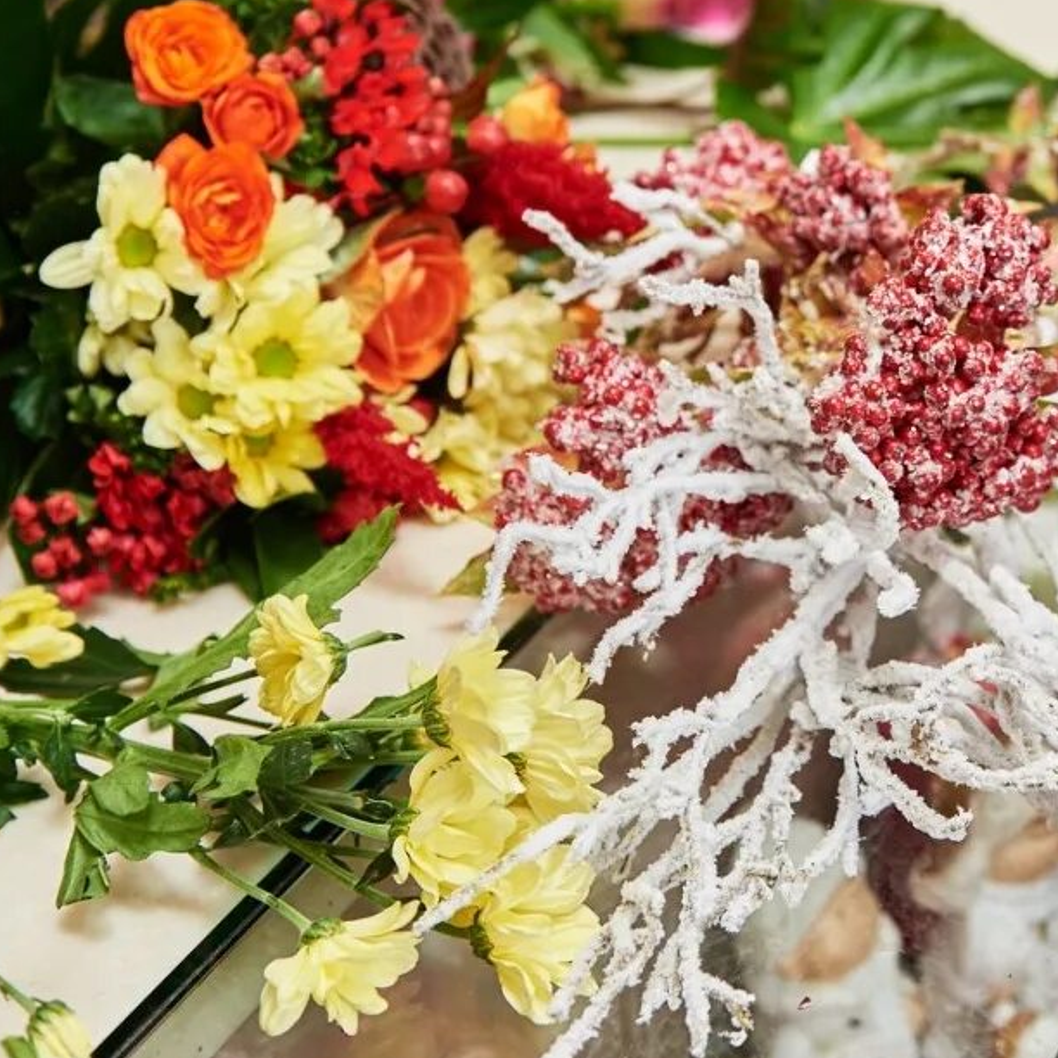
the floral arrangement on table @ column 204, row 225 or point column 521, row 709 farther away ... The floral arrangement on table @ column 204, row 225
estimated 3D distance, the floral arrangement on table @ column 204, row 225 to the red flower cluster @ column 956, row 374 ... 307 mm
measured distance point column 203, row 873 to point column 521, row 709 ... 143 mm
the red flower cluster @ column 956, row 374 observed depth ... 964 mm
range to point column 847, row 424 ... 967 mm
